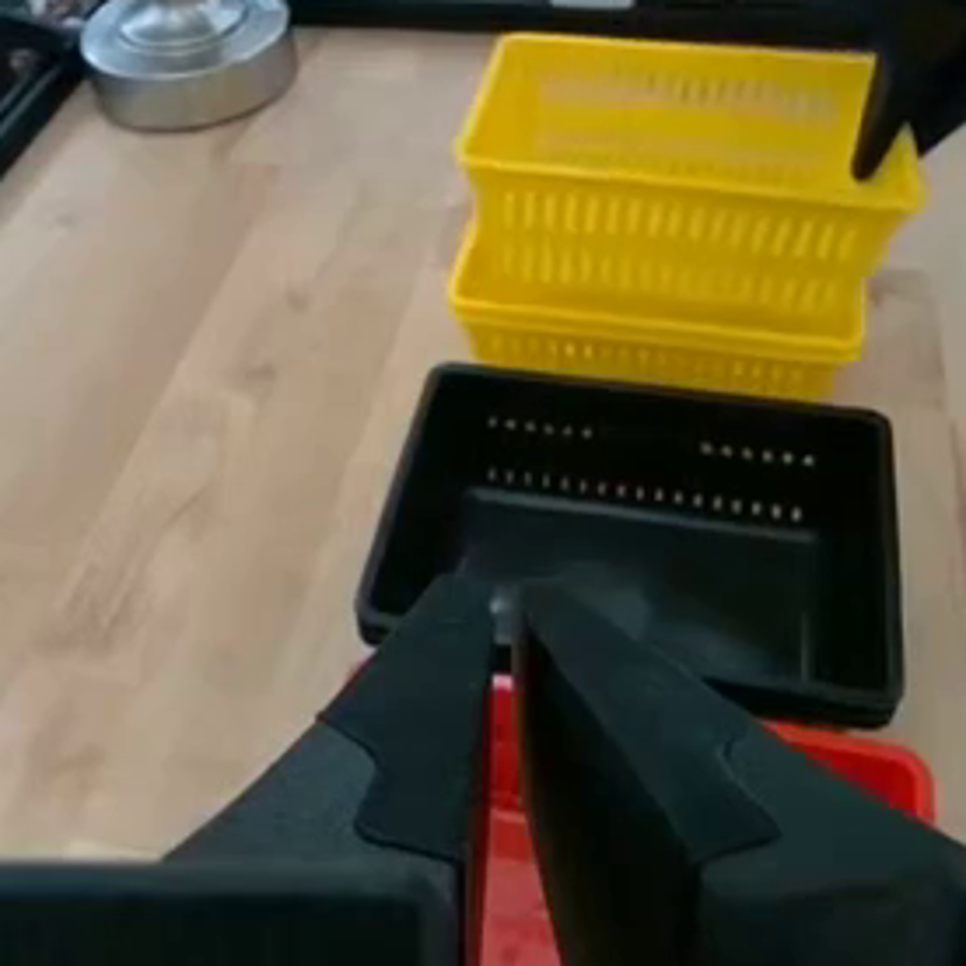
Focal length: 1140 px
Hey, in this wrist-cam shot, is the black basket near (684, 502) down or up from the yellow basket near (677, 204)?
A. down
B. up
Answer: A.
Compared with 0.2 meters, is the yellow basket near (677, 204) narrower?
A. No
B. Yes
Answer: B.
